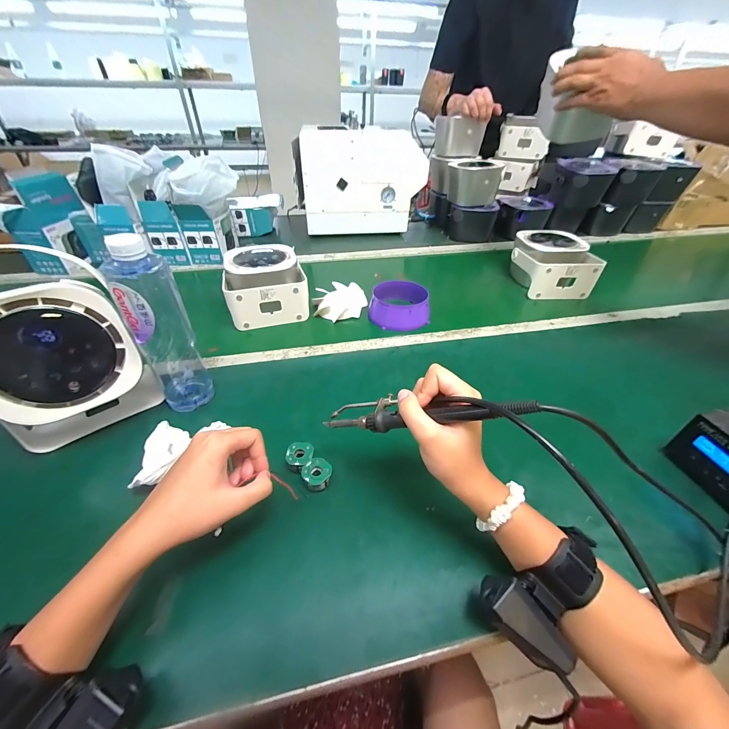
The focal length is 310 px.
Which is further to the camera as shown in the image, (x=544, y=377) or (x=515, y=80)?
(x=515, y=80)

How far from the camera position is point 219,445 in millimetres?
261

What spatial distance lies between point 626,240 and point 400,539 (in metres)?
1.342

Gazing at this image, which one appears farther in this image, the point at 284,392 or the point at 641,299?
the point at 641,299

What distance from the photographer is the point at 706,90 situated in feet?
1.349

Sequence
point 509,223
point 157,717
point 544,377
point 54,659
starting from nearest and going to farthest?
point 54,659
point 157,717
point 544,377
point 509,223

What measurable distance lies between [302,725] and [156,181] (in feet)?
4.153

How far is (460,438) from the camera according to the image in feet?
0.825

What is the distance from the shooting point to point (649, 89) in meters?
0.475

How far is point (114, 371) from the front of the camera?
379 mm

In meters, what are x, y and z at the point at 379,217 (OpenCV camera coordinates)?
(0.048, -0.468, 1.005)

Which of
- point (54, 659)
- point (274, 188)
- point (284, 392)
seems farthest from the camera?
point (274, 188)

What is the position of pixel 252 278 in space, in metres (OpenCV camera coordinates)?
(-0.221, -0.169, 0.620)

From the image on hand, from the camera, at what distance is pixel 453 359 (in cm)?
53.4

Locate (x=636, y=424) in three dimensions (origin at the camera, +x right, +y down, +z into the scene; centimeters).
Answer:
(38.6, 8.5, 44.8)

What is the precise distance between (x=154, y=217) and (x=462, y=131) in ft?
2.983

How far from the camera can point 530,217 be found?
3.288ft

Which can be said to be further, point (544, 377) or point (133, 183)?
point (133, 183)

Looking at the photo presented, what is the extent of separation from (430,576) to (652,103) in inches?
28.36

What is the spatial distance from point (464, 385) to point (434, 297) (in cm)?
99.5

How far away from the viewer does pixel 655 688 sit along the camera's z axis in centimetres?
21.1

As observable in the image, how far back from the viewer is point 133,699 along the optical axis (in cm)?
19.8

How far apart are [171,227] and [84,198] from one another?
0.584 ft
